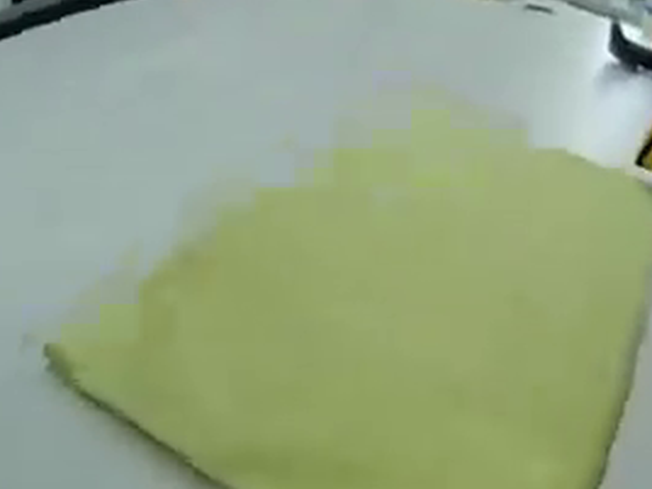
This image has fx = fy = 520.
Query: I want to know how far the point at (x=276, y=122) is from the camera. A rough figure will do.
Result: 0.40m.
Query: Need the farther of the point at (x=47, y=83) and the point at (x=448, y=402) from the camera.
Result: The point at (x=47, y=83).
Query: Estimate the true distance between the point at (x=47, y=83) and the point at (x=436, y=212). A rough figure will do.
Result: 0.48m.
